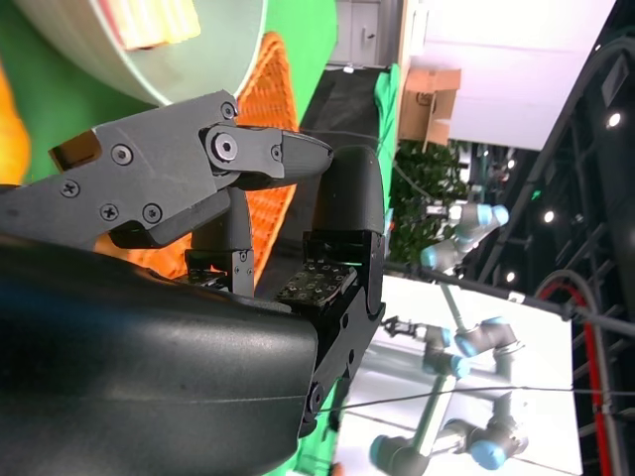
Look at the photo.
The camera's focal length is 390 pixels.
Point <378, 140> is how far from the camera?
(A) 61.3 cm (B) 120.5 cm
B

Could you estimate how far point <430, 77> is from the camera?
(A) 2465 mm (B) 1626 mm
A

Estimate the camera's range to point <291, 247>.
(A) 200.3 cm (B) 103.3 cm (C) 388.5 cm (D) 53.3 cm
B

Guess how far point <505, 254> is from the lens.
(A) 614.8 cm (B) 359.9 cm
A

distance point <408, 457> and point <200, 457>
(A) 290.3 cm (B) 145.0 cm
B

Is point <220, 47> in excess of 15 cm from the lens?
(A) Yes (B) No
A

